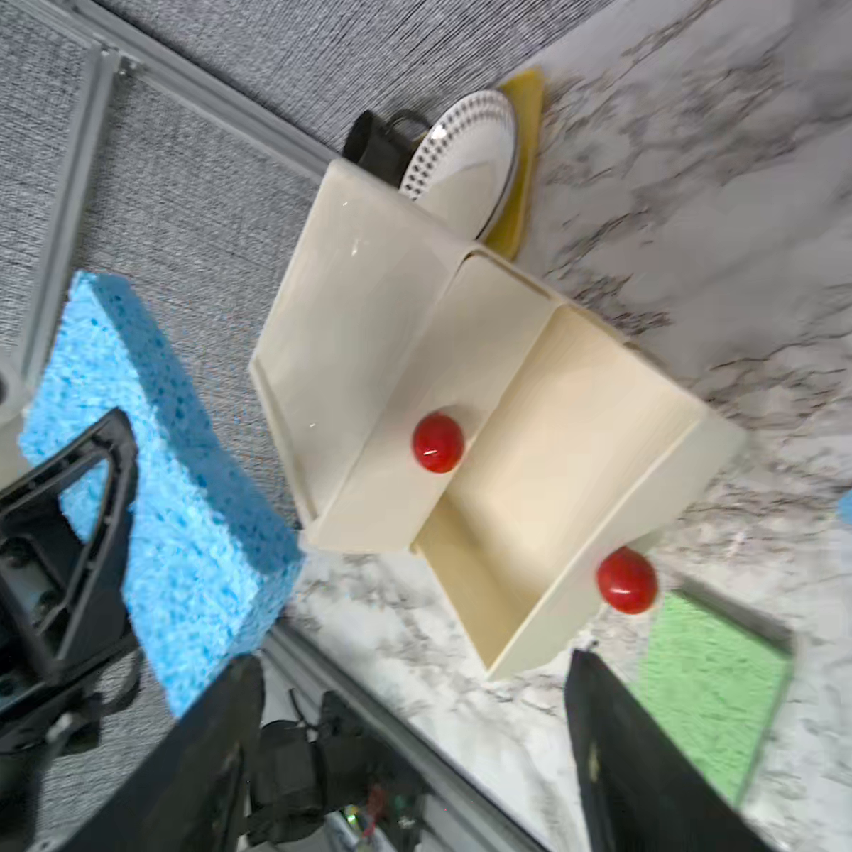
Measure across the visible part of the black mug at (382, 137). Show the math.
True size ≈ 9.0 cm
Edges: (354, 122), (413, 153)
Apparent size = √((413 − 354)² + (153 − 122)²) = 67 px
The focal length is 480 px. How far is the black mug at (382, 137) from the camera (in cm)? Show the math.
Depth = focal length × true size ÷ apparent size = 480 × 9.0 ÷ 67 = 64.5 cm
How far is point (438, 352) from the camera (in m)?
0.25
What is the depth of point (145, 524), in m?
0.15
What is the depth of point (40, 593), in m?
0.16
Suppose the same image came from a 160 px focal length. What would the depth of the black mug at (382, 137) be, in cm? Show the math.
Depth = focal length × true size ÷ apparent size = 160 × 9.0 ÷ 67 = 21.5 cm
